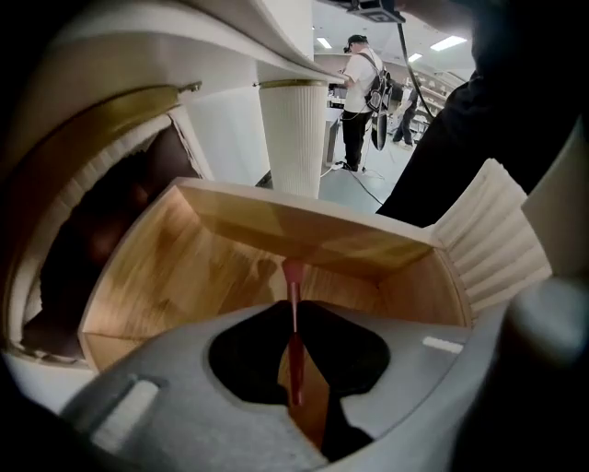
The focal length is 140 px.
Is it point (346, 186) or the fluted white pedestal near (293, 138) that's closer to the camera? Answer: the fluted white pedestal near (293, 138)
